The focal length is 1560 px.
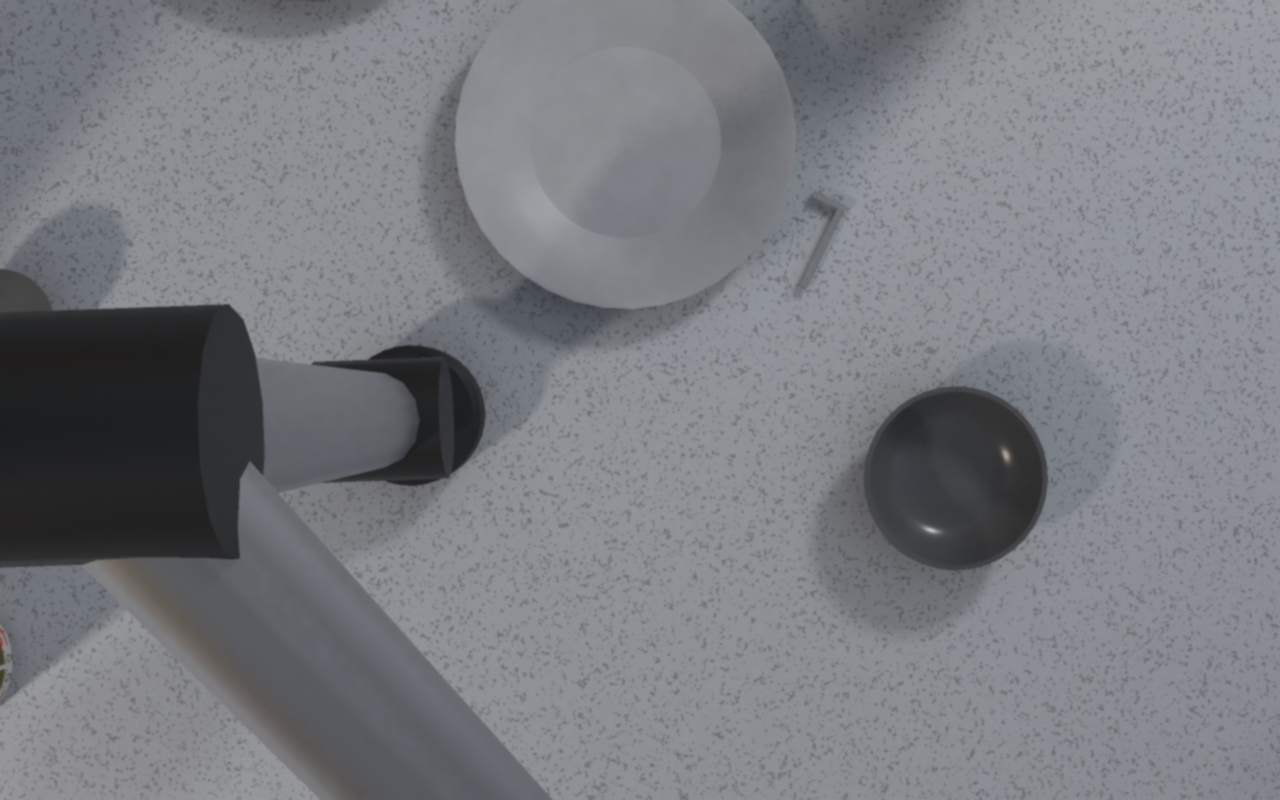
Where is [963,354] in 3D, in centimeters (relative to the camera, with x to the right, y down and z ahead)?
(19.1, -2.7, 92.3)

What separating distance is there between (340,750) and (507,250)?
528 mm

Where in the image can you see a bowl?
(955, 478)

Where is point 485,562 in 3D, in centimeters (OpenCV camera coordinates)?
(-9.1, 9.6, 92.5)

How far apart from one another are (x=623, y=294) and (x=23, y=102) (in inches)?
14.64

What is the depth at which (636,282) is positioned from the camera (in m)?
0.908

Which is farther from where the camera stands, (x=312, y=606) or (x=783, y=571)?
(x=783, y=571)

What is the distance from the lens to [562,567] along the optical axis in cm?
92.5

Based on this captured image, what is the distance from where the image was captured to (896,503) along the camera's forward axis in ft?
3.009

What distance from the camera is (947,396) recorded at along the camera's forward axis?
0.902m

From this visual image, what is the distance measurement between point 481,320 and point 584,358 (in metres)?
0.065

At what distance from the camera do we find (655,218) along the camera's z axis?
0.918m

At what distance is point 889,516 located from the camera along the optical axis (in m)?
0.910

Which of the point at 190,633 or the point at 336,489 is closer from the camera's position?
the point at 190,633

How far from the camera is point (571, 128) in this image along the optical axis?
3.010 feet

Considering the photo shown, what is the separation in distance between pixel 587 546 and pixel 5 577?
34.5 cm

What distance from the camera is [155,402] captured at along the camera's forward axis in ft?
1.140

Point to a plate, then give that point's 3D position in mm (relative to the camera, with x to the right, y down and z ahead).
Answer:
[625, 145], at (-9, -149, 918)

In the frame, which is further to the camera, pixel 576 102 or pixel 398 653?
pixel 576 102
